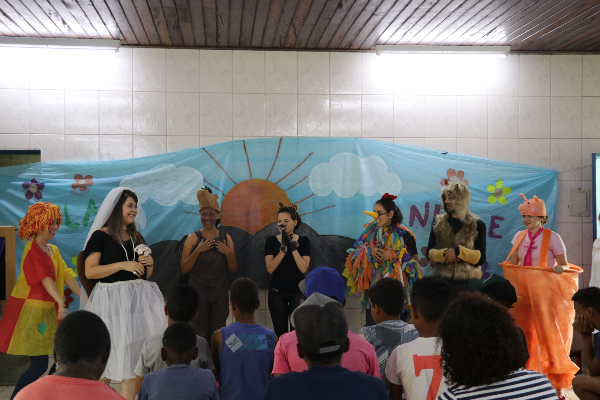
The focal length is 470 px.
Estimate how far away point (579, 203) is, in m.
4.516
